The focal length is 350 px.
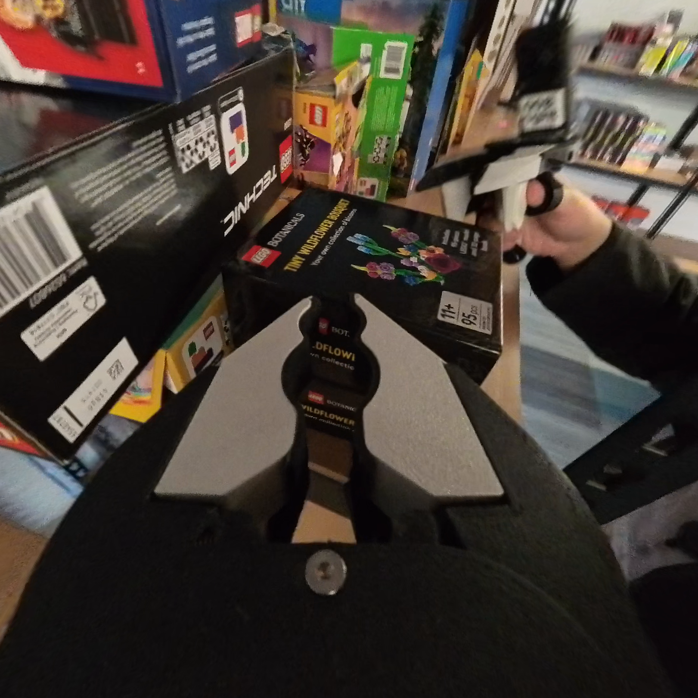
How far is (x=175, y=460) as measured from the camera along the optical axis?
0.231 feet

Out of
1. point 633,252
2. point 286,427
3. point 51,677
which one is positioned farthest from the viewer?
point 633,252

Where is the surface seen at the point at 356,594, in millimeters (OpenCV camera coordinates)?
(1, 34, 50)

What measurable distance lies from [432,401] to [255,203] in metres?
0.20

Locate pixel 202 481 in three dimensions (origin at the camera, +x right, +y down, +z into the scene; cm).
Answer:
(-2.9, 2.5, 6.7)

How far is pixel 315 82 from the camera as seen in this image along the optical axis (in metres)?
0.27

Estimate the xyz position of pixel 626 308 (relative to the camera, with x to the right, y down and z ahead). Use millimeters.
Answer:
(292, -45, 377)

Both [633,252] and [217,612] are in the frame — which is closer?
[217,612]

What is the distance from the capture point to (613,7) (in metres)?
2.31

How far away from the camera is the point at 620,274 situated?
35.8cm

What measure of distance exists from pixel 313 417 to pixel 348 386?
47 mm

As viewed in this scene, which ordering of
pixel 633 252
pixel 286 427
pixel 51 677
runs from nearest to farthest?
pixel 51 677, pixel 286 427, pixel 633 252

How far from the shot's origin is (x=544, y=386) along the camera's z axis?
190.3 cm

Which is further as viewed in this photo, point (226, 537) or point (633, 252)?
point (633, 252)

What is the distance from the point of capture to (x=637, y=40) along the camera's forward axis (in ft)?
7.03

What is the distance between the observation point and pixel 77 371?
115 millimetres

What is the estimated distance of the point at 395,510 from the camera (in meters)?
0.07

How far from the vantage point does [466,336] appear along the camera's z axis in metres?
0.15

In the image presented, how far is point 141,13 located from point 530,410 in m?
1.98

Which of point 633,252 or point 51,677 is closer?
point 51,677

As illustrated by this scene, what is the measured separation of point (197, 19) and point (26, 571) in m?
0.26

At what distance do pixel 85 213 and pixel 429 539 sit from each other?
126mm

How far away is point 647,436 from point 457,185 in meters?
0.26
